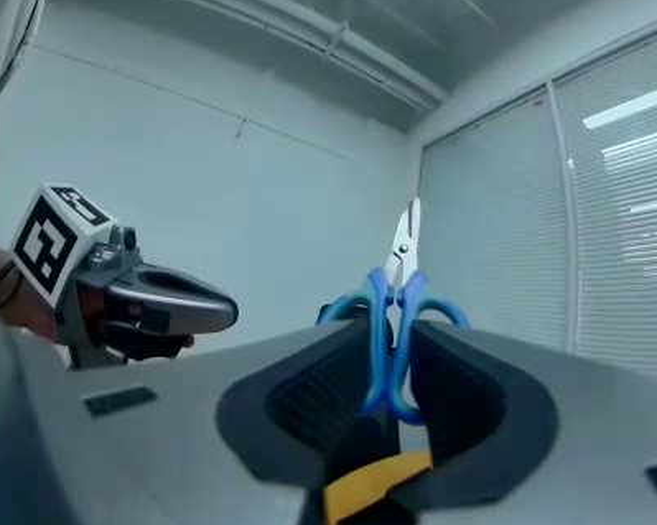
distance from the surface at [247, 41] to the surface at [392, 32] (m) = 1.26
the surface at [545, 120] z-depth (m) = 0.76
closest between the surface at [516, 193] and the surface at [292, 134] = surface at [516, 193]
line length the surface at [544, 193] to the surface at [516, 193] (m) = 0.15
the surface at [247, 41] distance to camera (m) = 1.46
